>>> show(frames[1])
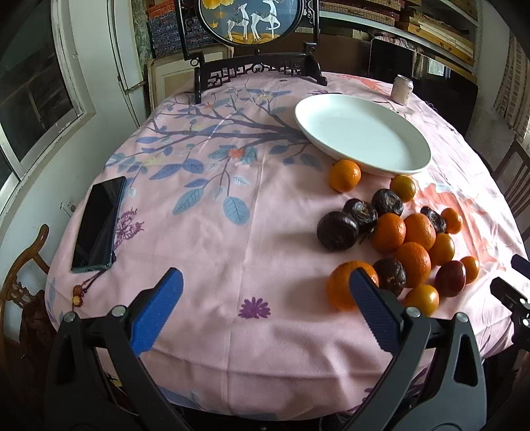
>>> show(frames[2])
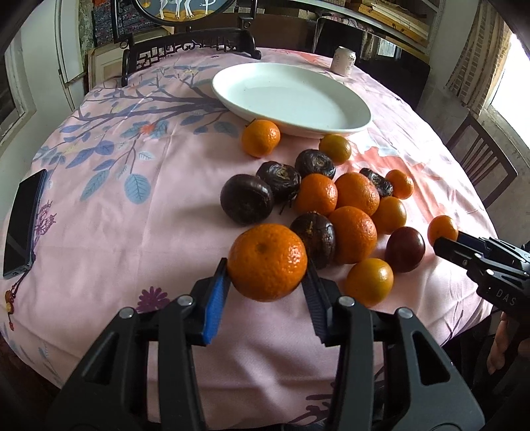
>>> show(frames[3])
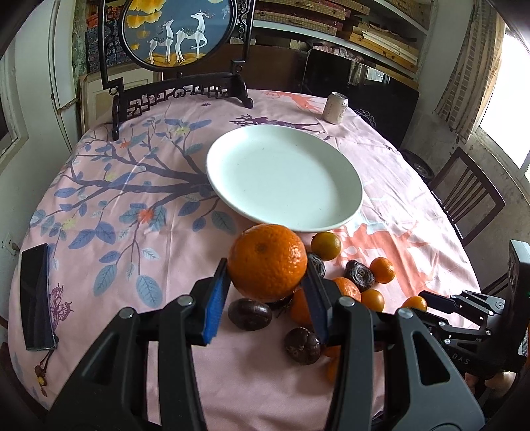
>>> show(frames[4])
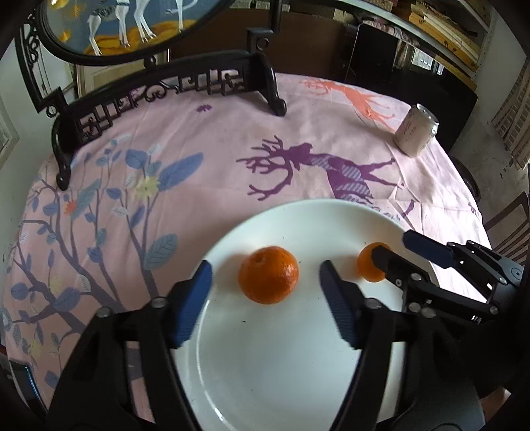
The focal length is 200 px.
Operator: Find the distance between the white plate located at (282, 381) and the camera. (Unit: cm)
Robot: 12.3
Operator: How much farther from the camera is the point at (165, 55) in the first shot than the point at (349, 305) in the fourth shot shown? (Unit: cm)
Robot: 94.5
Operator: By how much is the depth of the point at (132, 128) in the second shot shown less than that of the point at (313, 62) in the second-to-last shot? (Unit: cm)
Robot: 72.6
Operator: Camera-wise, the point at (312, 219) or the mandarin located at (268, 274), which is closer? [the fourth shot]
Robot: mandarin located at (268, 274)
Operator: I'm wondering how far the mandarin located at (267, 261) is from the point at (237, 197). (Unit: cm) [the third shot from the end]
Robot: 6.9
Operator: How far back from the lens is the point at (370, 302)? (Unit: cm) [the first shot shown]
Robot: 8.3
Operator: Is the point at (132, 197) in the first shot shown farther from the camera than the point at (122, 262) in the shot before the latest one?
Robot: yes
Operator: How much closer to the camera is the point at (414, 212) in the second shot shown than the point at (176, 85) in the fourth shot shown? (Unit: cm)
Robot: 5.4
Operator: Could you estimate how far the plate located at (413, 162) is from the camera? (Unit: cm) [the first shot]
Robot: 26.7
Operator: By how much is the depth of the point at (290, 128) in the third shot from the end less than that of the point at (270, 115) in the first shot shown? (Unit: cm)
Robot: 16.7
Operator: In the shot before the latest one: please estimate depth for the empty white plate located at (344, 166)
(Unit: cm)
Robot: 35.5
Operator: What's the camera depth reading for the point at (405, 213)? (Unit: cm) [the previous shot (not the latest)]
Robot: 33.5
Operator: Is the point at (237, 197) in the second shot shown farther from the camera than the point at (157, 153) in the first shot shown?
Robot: no
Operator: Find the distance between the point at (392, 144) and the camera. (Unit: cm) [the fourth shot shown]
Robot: 30.8
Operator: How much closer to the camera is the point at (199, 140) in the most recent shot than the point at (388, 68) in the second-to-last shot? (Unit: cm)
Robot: 77.5
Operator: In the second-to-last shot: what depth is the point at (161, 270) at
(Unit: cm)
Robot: 20.4
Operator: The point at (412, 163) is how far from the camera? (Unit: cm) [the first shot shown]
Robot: 26.7
